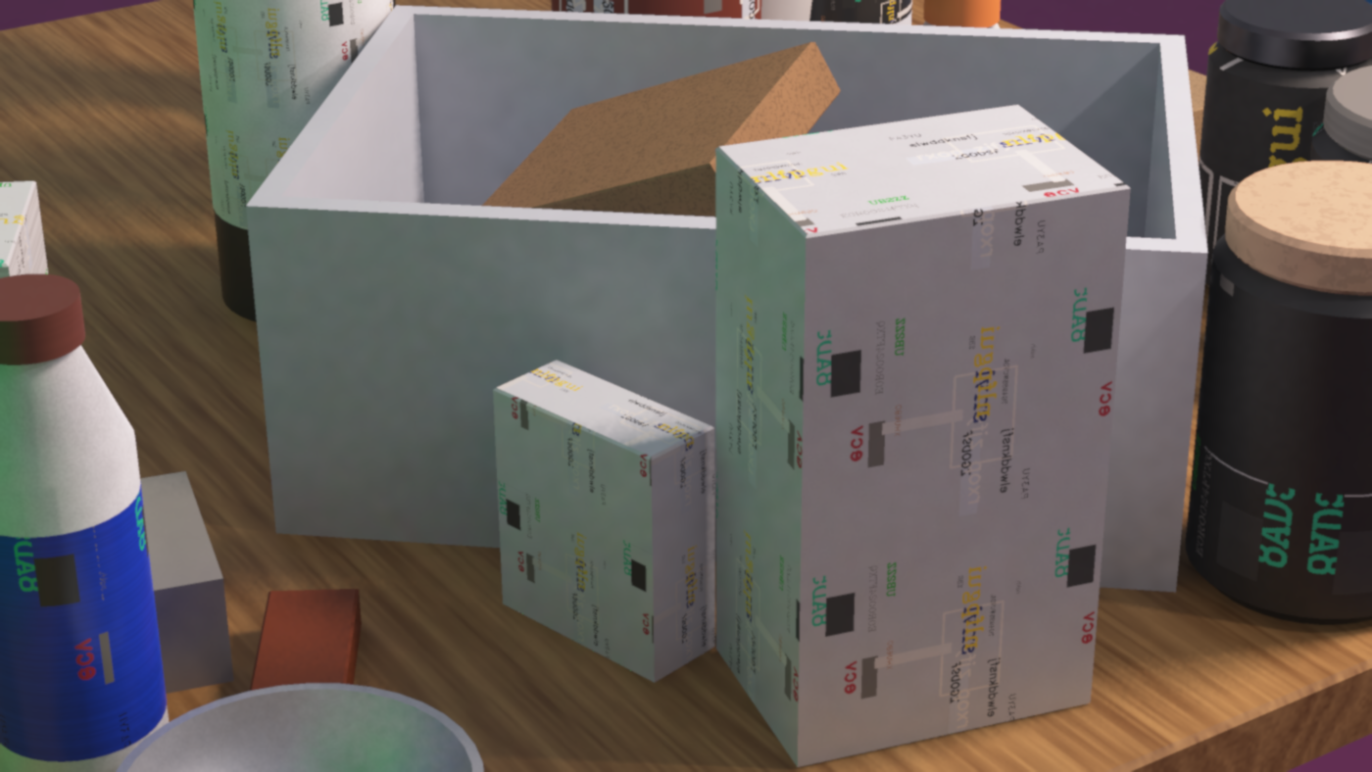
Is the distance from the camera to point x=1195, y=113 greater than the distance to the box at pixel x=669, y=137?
Yes
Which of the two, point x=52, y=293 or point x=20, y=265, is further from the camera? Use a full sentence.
Of point x=52, y=293 and point x=20, y=265, the more distant from the viewpoint is point x=20, y=265.
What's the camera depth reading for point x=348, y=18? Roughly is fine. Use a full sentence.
The distance from the camera to point x=348, y=18 is 38 inches.
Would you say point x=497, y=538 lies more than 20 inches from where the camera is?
Yes
